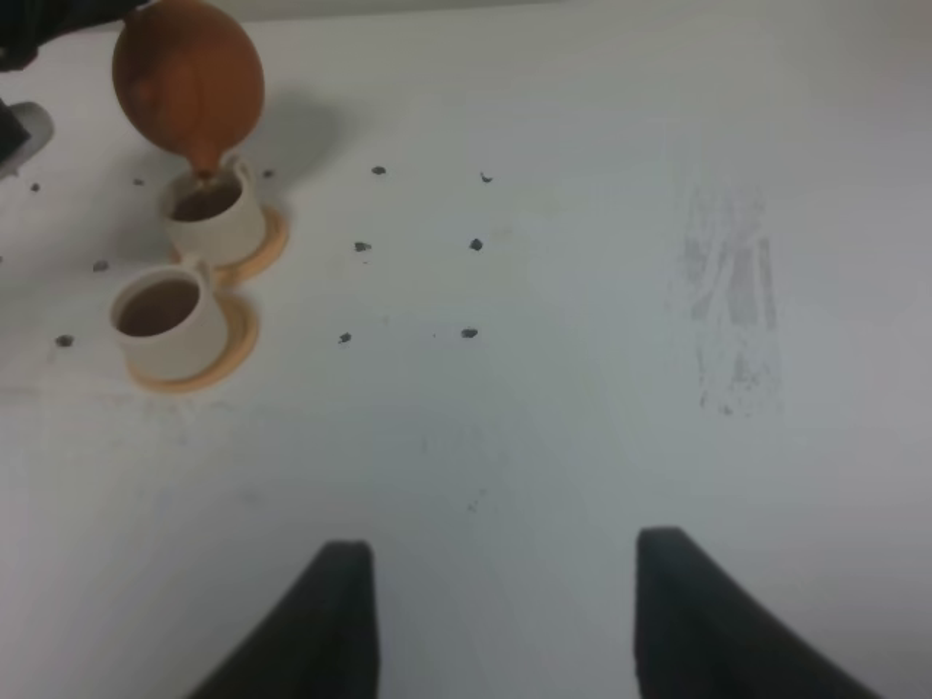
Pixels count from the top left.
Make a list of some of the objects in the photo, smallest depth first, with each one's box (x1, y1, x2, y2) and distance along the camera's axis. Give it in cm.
white cup: [109, 256, 229, 382], 48.7 cm
round wooden coaster: [127, 294, 259, 393], 50.5 cm
white cup: [160, 156, 266, 266], 51.6 cm
round wooden coaster: [170, 205, 288, 288], 54.9 cm

